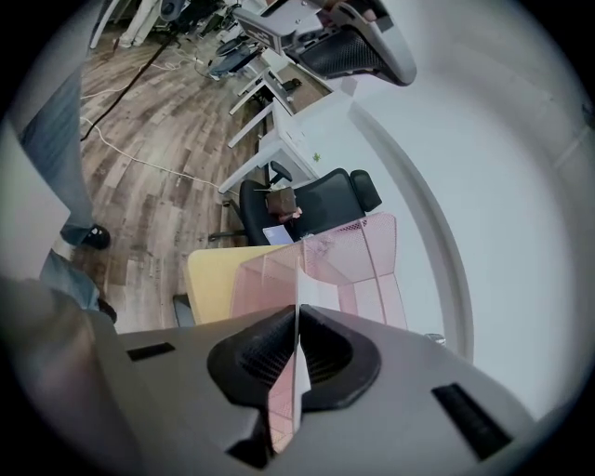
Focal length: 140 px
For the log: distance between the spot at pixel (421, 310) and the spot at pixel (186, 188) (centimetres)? 195.6 centimetres
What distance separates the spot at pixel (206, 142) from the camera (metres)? 1.167 metres
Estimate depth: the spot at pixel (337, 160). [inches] 51.3 inches
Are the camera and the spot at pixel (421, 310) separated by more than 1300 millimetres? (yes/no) no
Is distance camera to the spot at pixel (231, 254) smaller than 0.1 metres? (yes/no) no
